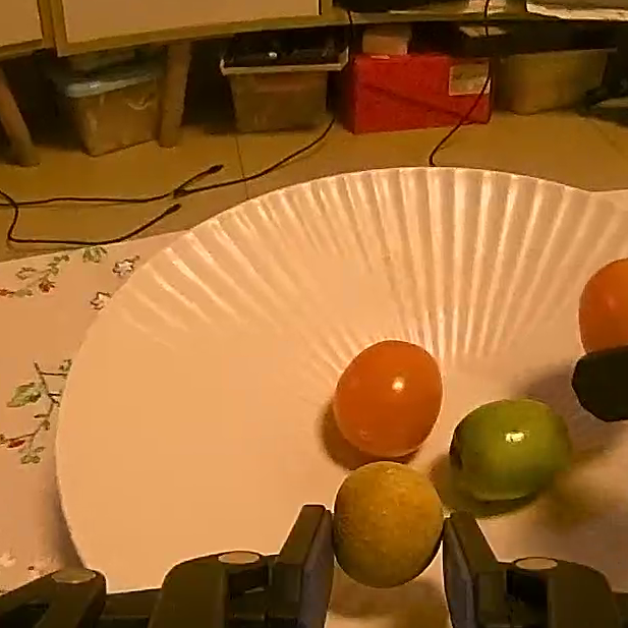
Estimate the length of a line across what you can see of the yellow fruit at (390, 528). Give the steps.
True size: about 2.5 cm
Endpoints: (390, 462), (390, 587)
Size in the image = 587 - 462 = 125 px
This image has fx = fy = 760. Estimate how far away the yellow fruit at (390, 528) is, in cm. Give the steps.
Depth = focal length * true size / size in the image = 760 * 2.5 / 125 = 15.2 cm
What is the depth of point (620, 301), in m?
0.19
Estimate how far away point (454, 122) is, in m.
1.15
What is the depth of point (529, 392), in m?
0.24
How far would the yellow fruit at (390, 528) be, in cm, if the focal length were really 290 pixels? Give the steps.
Depth = focal length * true size / size in the image = 290 * 2.5 / 125 = 5.8 cm
